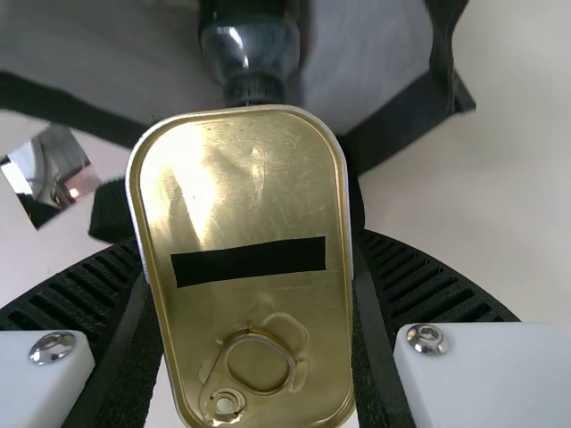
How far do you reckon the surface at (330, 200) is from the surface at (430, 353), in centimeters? 4.5 cm
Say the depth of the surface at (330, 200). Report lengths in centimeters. 9.3 cm
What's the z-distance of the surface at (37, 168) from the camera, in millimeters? 265 mm
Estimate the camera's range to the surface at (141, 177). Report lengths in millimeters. 89 mm
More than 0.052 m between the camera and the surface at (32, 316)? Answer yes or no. Yes
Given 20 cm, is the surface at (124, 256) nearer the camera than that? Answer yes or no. Yes
